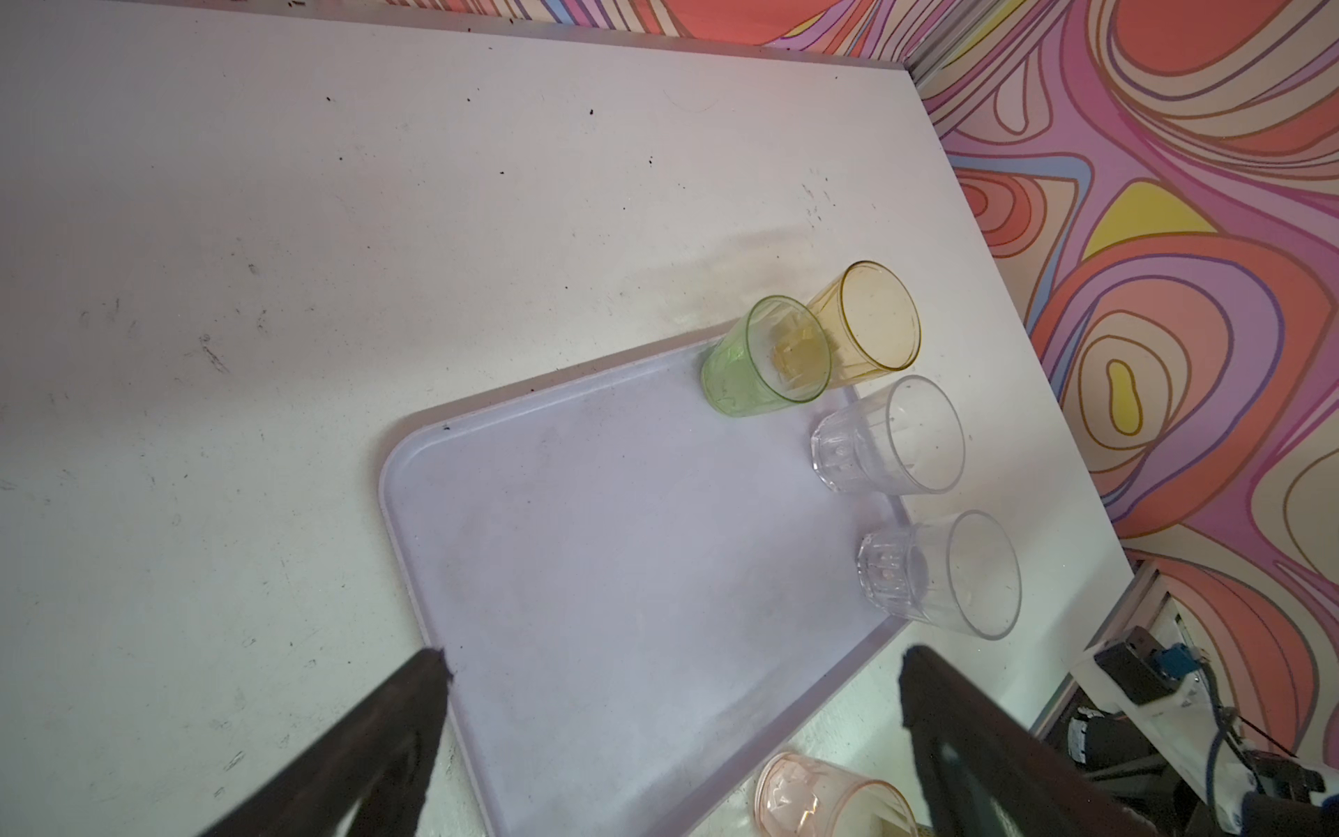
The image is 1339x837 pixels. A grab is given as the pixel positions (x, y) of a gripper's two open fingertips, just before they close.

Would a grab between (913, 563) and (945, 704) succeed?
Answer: No

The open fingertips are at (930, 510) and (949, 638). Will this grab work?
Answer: Yes

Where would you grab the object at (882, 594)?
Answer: [[933, 510], [949, 639]]

